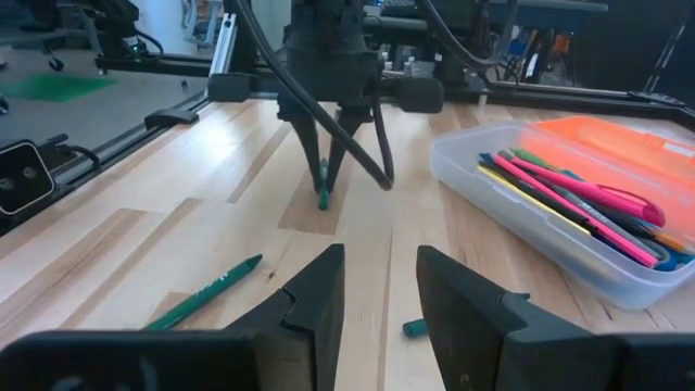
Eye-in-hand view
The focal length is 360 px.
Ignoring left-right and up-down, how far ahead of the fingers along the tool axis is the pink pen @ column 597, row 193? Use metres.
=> 0.175 m.
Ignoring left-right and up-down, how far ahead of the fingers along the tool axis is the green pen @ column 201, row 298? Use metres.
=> 0.078 m.
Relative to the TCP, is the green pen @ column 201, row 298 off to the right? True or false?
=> False.
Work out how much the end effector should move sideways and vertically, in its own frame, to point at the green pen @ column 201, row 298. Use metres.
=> Left: 0.097 m, down: 0.072 m.
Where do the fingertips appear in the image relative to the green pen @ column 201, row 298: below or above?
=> Above.
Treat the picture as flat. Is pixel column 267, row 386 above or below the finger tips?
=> Below.
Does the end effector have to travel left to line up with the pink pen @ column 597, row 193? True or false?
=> False.
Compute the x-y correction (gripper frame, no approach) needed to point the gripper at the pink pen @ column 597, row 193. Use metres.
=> Right: 0.193 m, down: 0.042 m.
